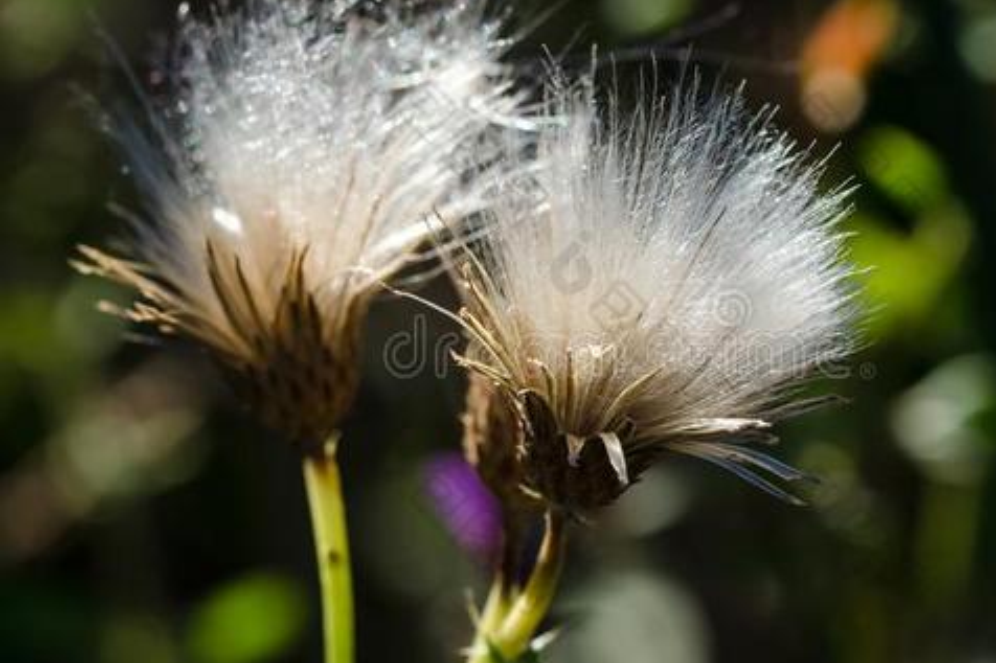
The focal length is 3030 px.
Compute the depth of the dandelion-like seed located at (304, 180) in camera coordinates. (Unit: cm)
about 20.9 cm
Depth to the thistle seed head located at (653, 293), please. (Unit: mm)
about 188 mm
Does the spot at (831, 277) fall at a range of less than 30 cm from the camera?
yes
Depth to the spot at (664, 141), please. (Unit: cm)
about 18.7 cm
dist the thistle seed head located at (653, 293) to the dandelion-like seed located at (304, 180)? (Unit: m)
about 0.033 m
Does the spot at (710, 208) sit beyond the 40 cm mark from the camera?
no
